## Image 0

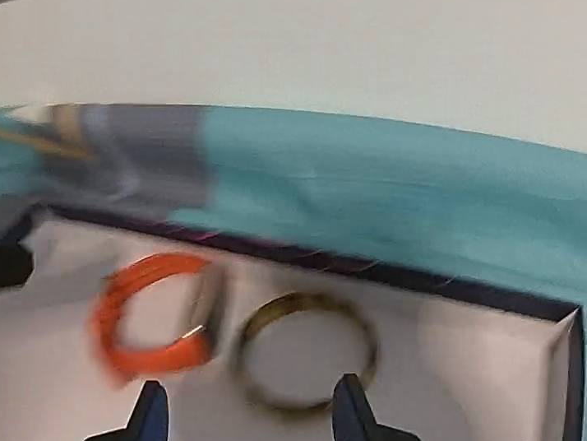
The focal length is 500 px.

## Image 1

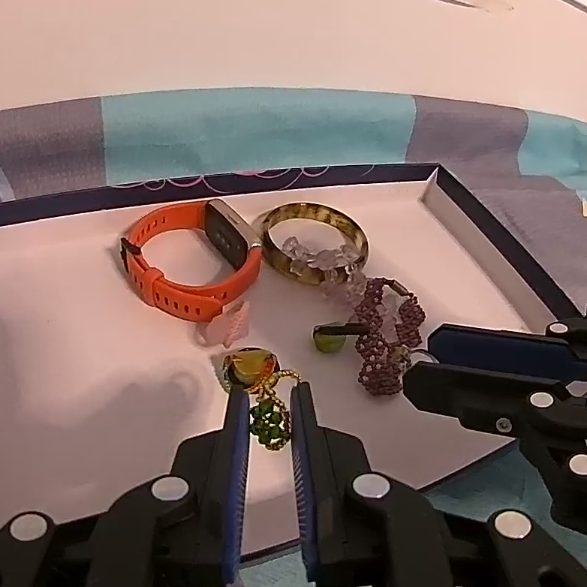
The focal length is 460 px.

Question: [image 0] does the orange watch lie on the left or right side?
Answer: left

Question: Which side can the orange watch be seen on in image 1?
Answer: left

